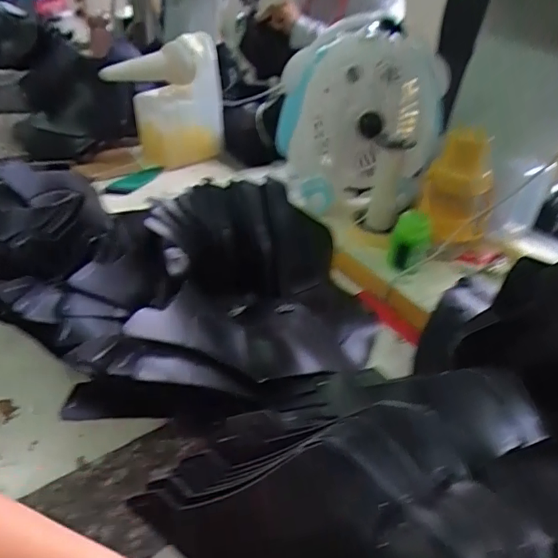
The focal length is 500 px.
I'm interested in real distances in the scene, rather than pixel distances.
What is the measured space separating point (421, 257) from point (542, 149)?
0.261 m

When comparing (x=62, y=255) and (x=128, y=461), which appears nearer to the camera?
(x=128, y=461)

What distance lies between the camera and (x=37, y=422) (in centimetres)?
48.8

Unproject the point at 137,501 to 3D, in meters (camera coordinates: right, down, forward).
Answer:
(-0.094, 0.148, 0.334)

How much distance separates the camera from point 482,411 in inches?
16.84

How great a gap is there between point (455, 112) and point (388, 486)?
1.986 ft

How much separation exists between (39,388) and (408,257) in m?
0.467

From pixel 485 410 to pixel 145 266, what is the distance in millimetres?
354

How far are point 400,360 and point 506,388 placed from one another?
0.150 metres

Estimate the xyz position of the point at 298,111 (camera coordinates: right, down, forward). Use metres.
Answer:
(0.025, -0.223, 0.670)

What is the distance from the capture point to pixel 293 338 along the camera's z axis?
1.768 ft

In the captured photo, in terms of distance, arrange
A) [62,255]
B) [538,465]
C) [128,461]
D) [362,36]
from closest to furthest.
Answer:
1. [538,465]
2. [128,461]
3. [62,255]
4. [362,36]

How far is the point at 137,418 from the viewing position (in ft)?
1.502

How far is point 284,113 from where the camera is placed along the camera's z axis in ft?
2.239

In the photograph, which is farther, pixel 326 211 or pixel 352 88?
pixel 326 211

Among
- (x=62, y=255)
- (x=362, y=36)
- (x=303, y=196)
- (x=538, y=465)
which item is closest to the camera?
(x=538, y=465)

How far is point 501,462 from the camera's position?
0.398m

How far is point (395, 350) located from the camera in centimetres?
59.5

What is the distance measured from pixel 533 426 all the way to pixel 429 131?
468 millimetres

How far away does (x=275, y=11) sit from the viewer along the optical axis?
1171 mm

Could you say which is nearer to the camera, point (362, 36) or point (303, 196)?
point (362, 36)

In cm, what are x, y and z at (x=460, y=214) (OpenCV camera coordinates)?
(23.5, -8.4, 65.4)

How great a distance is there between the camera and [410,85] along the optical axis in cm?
73.5
